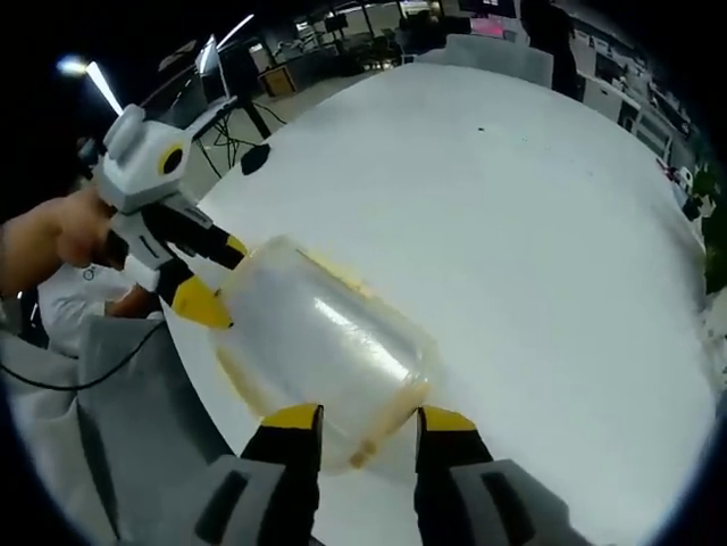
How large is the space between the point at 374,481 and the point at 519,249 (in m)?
0.260

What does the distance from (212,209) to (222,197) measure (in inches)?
1.39

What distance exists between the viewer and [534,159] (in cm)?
25.9

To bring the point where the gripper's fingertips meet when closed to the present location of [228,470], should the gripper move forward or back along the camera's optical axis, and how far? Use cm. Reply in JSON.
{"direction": "back", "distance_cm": 8.5}

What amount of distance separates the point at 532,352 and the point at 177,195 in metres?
0.358

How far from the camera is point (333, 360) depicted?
0.651 ft

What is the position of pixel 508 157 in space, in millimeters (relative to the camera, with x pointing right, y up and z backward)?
(215, 197, -271)

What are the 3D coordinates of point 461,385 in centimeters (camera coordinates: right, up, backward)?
(7.9, -7.8, -17.4)

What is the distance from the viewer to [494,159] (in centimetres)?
27.4

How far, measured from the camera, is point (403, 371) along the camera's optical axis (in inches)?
7.14

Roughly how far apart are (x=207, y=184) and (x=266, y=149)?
2.345 m

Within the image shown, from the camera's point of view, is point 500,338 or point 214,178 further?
point 214,178

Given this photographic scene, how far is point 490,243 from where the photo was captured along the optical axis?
0.221m

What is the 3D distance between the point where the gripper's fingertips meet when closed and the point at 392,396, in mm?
57

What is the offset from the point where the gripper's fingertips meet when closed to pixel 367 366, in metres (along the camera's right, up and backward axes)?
(-0.009, -0.008, -0.062)

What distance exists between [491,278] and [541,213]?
0.122 meters

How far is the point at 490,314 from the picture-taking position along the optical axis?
192 mm

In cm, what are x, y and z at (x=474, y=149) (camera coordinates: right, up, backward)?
(16.7, 21.4, -29.2)

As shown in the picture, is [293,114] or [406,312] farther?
[293,114]

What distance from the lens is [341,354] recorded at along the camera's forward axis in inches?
7.81

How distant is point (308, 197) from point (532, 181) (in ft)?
1.054

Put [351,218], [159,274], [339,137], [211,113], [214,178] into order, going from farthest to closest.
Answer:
1. [214,178]
2. [211,113]
3. [339,137]
4. [351,218]
5. [159,274]

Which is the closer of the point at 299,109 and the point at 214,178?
the point at 214,178

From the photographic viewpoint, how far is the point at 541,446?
12.7cm

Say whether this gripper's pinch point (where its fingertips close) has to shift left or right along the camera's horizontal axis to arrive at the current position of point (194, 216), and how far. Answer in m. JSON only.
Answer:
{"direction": "left", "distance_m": 0.173}

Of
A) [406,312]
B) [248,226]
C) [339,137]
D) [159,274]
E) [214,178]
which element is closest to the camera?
[159,274]

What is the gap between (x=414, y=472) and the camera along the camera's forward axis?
0.493ft
